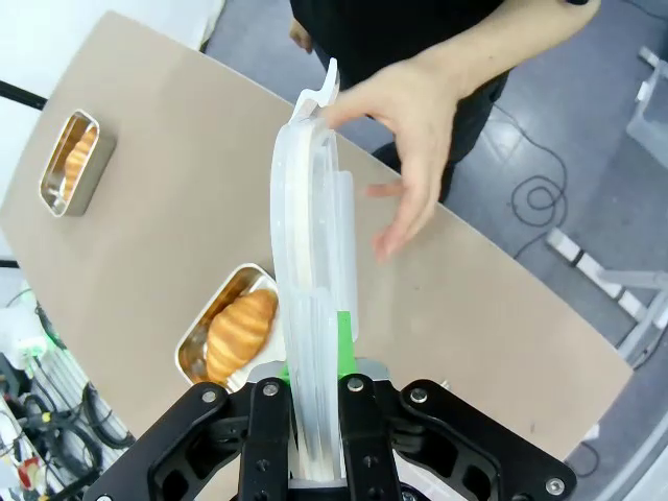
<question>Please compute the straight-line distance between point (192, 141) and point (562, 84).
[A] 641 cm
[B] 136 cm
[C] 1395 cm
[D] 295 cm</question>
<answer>B</answer>
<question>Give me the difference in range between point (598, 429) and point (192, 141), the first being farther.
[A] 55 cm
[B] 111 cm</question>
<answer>A</answer>
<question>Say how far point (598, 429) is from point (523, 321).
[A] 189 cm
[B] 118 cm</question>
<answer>B</answer>
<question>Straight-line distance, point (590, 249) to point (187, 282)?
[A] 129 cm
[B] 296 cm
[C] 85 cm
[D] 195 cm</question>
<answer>A</answer>
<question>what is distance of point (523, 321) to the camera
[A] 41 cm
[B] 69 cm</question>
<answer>A</answer>
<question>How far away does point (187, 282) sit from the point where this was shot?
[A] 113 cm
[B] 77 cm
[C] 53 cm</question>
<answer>C</answer>
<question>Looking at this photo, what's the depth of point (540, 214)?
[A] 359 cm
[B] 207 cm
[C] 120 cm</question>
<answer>C</answer>
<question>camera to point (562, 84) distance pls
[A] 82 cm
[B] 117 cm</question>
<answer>B</answer>
